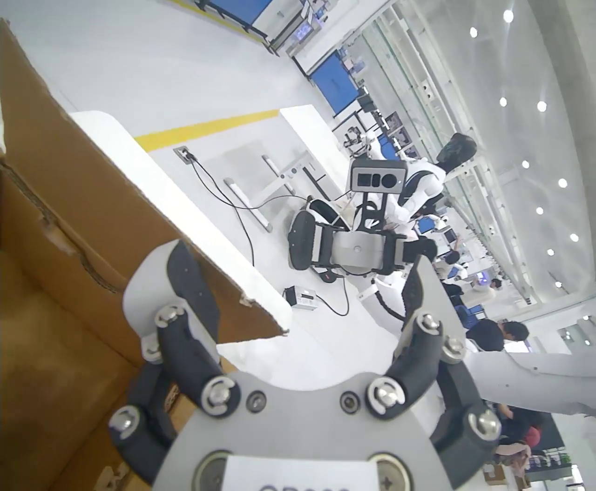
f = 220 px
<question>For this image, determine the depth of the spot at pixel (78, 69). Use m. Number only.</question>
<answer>1.0</answer>
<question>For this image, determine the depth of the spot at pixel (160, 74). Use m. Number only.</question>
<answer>1.6</answer>
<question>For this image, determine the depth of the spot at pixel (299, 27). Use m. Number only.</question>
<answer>4.0</answer>
